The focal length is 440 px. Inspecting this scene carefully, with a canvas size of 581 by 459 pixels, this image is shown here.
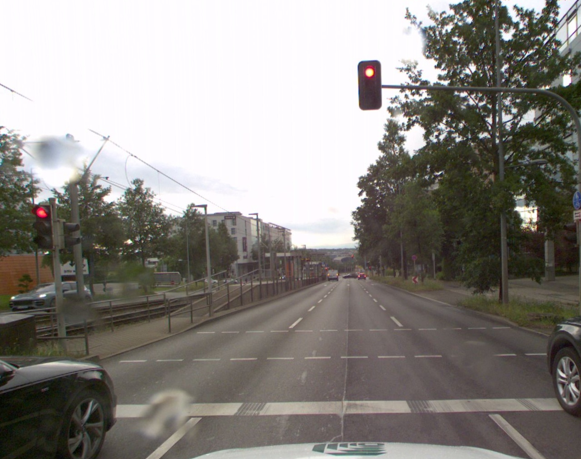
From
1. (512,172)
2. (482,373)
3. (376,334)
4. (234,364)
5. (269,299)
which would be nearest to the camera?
(482,373)

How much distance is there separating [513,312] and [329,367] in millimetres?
9081

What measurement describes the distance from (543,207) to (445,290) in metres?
21.3

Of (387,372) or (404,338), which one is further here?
(404,338)

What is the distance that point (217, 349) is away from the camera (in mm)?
9401

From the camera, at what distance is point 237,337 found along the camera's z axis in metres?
11.4

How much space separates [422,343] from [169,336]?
6.65m

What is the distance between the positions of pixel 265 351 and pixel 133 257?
50941 millimetres

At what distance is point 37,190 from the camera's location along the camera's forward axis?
3597 cm

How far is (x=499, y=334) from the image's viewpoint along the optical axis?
10.1 m

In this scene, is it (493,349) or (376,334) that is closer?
(493,349)

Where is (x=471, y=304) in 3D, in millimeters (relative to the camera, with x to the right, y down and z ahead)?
(7546, 3081, 17324)

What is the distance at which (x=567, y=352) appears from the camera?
4358 mm

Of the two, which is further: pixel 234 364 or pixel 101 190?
pixel 101 190

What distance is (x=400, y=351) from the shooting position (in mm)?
8283

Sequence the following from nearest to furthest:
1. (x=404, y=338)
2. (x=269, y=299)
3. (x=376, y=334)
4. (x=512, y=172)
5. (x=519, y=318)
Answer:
1. (x=404, y=338)
2. (x=376, y=334)
3. (x=519, y=318)
4. (x=512, y=172)
5. (x=269, y=299)

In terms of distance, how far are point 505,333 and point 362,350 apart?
424cm

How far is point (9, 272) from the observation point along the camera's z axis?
50753 millimetres

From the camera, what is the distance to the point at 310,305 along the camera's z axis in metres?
22.6

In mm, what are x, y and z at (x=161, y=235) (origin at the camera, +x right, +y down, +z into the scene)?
(-14970, 940, 55033)

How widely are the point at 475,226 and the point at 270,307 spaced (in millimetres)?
10311

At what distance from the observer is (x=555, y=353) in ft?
15.3

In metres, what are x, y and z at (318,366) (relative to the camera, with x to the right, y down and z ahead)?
(0.49, 2.28, 7.24)
